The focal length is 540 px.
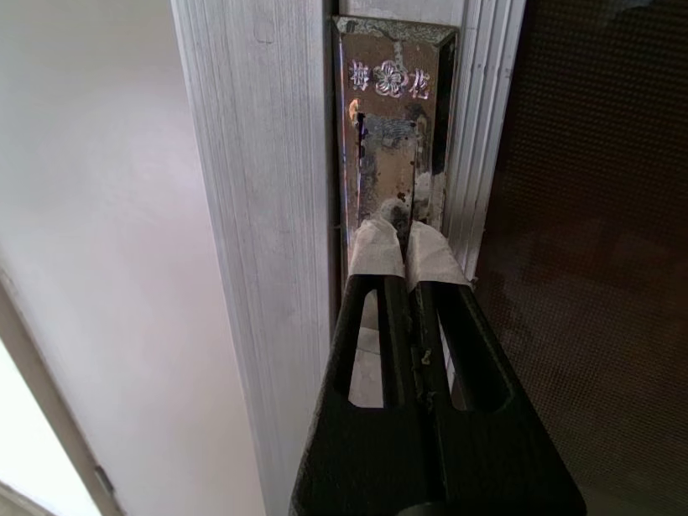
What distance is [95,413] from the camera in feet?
2.90

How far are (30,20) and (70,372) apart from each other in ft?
1.87

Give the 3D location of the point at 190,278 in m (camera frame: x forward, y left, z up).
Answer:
(0.506, 0.141, -0.019)

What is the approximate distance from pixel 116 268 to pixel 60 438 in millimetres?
584

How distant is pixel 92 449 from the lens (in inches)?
40.36

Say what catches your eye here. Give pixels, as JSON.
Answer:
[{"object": "shiny metal latch plate", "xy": [395, 117]}]

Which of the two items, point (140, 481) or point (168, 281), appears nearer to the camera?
point (168, 281)

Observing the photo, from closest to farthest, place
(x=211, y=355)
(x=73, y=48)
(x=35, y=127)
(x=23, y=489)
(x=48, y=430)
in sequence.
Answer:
(x=73, y=48)
(x=35, y=127)
(x=211, y=355)
(x=48, y=430)
(x=23, y=489)

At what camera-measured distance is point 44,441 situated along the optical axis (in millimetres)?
1013

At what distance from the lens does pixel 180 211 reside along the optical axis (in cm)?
45.3

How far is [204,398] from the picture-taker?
648 millimetres

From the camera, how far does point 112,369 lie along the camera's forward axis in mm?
732

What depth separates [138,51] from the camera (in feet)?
1.21

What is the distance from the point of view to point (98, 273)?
58.9cm

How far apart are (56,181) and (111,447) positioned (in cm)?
60.8

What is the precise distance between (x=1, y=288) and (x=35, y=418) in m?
0.31

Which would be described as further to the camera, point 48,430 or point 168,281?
point 48,430

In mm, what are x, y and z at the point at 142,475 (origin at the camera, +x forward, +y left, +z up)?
(974, 360, -388)
